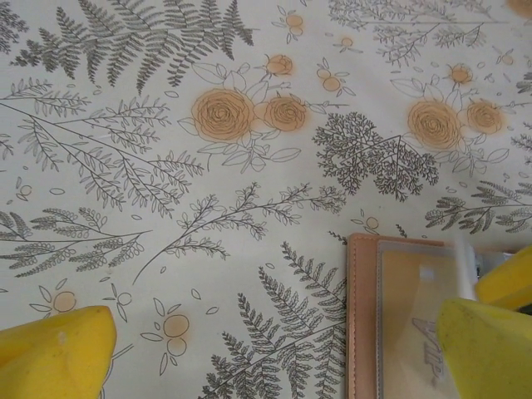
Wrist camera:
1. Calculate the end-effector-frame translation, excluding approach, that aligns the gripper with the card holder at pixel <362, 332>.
right: 4.9 centimetres, then down: 6.9 centimetres
